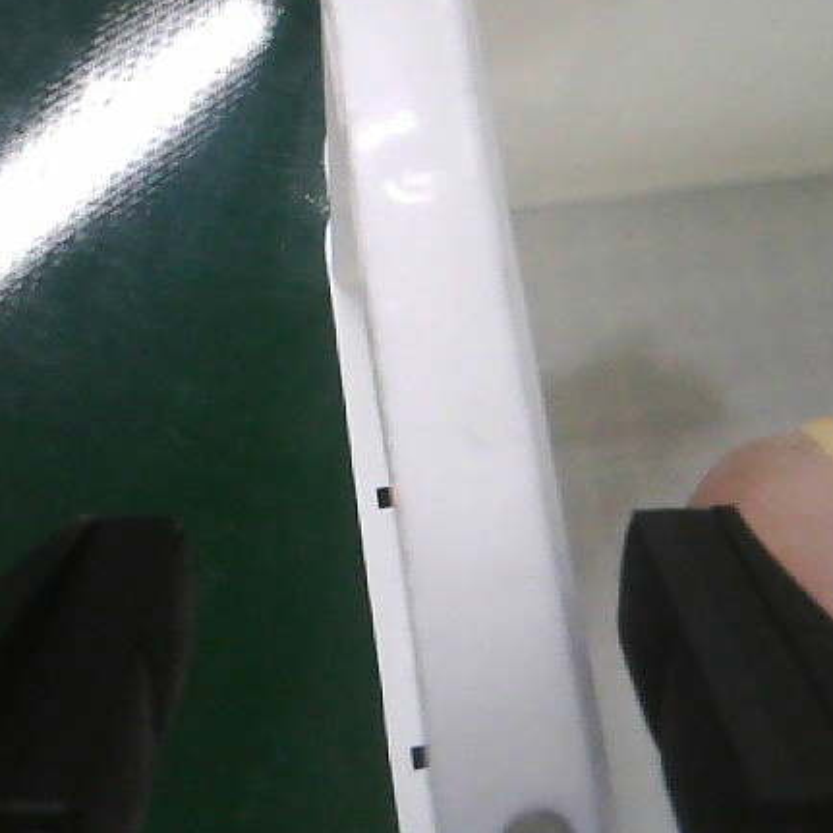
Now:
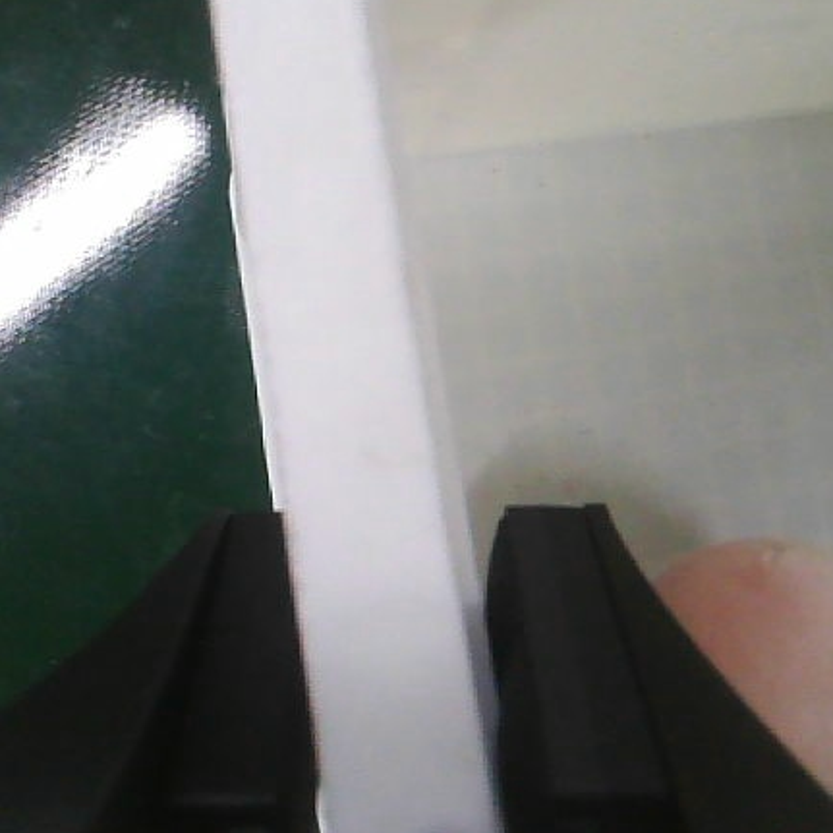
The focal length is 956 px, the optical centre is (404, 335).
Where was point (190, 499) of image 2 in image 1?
[223, 523]
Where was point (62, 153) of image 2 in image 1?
[76, 78]
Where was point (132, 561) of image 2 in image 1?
hidden
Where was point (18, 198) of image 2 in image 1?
[21, 134]
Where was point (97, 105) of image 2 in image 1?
[120, 16]
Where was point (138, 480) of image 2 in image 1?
[160, 497]
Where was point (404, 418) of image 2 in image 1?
moved
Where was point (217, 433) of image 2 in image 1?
[258, 441]
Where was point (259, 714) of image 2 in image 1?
on the gripper
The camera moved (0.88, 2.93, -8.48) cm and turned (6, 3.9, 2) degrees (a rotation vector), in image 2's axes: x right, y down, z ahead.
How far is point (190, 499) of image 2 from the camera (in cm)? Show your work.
Match in image 1: (223, 523)
Lens distortion: small
With the camera's turn undone = (223, 523) rotated by (-6, -3.9, -2) degrees = (157, 641)
Shift in y = 641 - 499 = 142 px
Pixels from centre = 641 - 335 = 306 px
Depth = (focal length · move down - pixels from centre · move ahead) / shift = (956 · 2.93 - 306 · (-8.48)) / 142 = (2801.08 - (-2594.88)) / 142 = 5395.96 / 142 = 38.0 cm
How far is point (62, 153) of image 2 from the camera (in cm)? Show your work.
Match in image 1: (76, 78)
Lens distortion: small
With the camera's turn undone = (76, 78) rotated by (-6, -3.9, -2) degrees = (2, 190)
Shift in x = 2 - 62 = -60 px
Pixels from centre = 2 - 404 = -402 px
Depth = (focal length · move right - pixels from centre · move ahead) / shift = (956 · 0.88 - (-402) · (-8.48)) / (-60) = (841.28 - 3408.96) / (-60) = -2567.68 / (-60) = 42.8 cm
